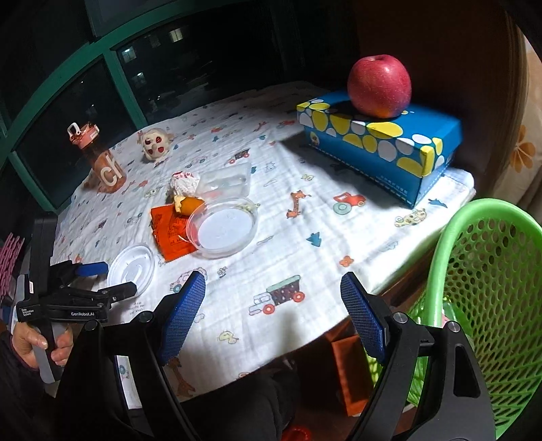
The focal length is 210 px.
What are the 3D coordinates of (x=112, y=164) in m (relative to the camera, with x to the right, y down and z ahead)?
(-0.425, -0.146, 0.417)

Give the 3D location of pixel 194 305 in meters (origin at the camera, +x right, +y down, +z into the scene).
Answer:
(-0.041, 0.045, 0.097)

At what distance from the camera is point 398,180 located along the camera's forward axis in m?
0.210

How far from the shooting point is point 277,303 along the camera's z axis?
0.604ft

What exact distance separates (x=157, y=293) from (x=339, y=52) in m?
0.736

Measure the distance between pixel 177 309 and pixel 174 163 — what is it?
1.481 feet

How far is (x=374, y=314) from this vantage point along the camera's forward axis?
7.3cm

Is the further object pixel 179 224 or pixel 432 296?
pixel 179 224

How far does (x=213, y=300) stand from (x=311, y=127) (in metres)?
0.271

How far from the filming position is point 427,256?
185 millimetres

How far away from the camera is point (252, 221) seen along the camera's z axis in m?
0.265

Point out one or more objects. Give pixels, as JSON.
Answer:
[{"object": "green basket", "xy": [474, 271]}]

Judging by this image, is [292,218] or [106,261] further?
[106,261]

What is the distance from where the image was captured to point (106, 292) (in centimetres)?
15.6

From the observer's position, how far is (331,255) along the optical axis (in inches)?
7.97

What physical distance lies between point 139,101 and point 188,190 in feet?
1.752

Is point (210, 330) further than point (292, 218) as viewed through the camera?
No

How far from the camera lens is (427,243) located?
0.177 metres
